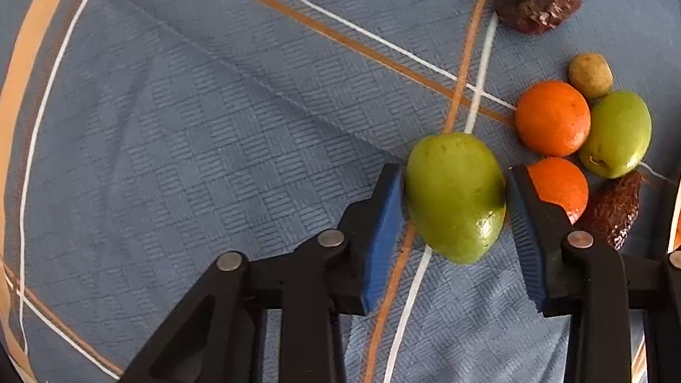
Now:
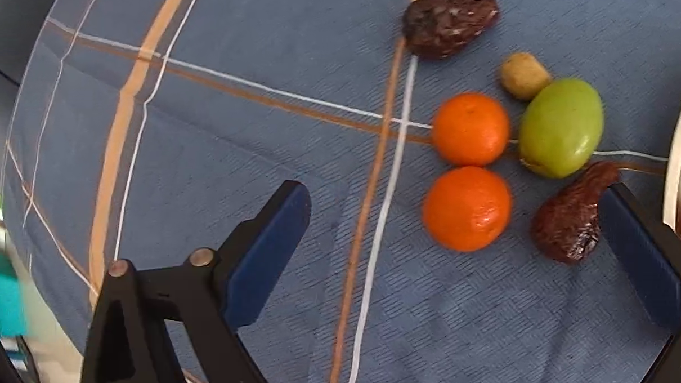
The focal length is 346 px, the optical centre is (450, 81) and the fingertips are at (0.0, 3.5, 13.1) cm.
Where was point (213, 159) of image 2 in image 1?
[201, 87]
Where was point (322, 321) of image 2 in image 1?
[363, 316]
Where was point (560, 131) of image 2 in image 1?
[630, 141]
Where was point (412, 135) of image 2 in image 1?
[484, 108]
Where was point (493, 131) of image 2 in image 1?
[587, 128]
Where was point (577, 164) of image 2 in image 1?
[627, 170]
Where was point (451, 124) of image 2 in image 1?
[558, 113]
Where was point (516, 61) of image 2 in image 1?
[595, 61]
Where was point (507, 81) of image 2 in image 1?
[580, 76]
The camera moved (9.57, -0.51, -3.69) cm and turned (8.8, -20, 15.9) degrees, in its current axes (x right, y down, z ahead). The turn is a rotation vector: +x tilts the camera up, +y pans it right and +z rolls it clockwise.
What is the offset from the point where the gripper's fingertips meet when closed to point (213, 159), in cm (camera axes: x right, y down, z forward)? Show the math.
Match in image 1: (201, 87)
Lens distortion: too large to triangulate
Estimated depth ≈ 17.2 cm
Right of the camera ≈ -14.5 cm
Down from the camera ≈ 4.8 cm
Offset = (right, down, depth) - fingertips = (-14.5, 4.8, 17.2) - (0.0, 3.5, 13.1) = (-14.5, 1.3, 4.1) cm
Is that point where the fingertips would close? no
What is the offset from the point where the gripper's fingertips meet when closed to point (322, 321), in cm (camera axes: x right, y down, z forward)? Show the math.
Match in image 1: (363, 316)
Lens distortion: too large to triangulate
Estimated depth ≈ 13.7 cm
Right of the camera ≈ -6.5 cm
Down from the camera ≈ 12.3 cm
Offset = (right, down, depth) - fingertips = (-6.5, 12.3, 13.7) - (0.0, 3.5, 13.1) = (-6.5, 8.8, 0.6) cm
Is that point where the fingertips would close? no
